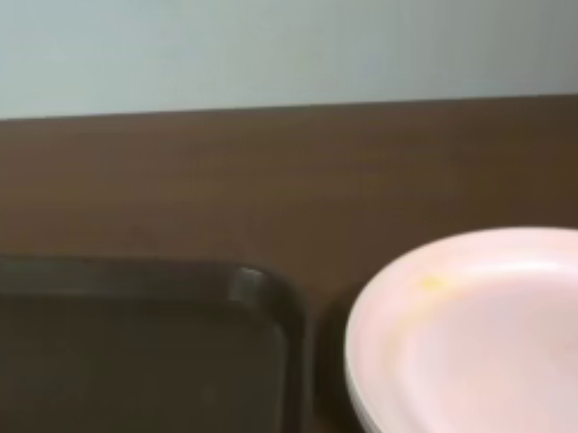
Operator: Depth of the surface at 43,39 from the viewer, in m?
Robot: 0.585m
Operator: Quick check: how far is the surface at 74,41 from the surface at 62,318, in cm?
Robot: 28.1cm
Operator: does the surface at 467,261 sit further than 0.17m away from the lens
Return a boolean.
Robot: true
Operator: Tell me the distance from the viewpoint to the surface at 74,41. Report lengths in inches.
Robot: 23.2in
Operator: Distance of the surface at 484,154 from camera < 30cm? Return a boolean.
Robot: false
